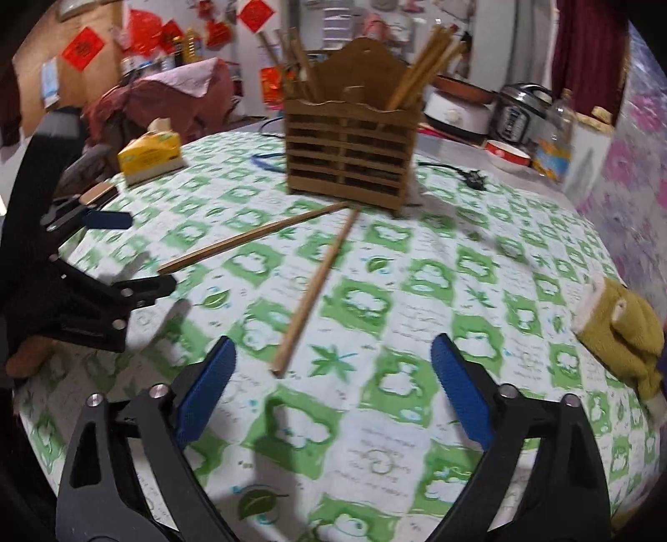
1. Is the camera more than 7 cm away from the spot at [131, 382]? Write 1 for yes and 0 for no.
1
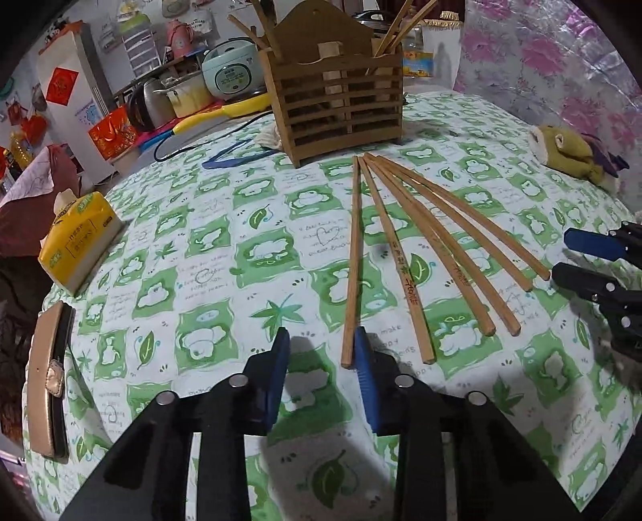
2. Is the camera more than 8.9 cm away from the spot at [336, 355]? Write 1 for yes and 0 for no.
1
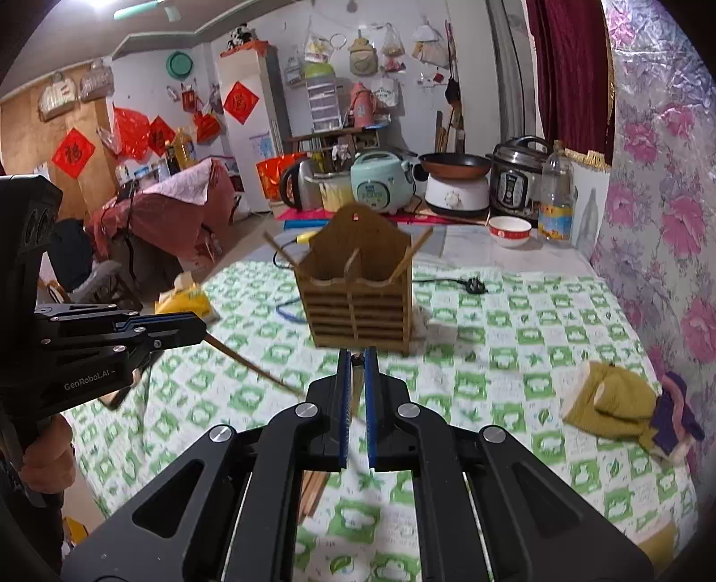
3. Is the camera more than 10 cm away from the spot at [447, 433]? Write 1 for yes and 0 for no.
0
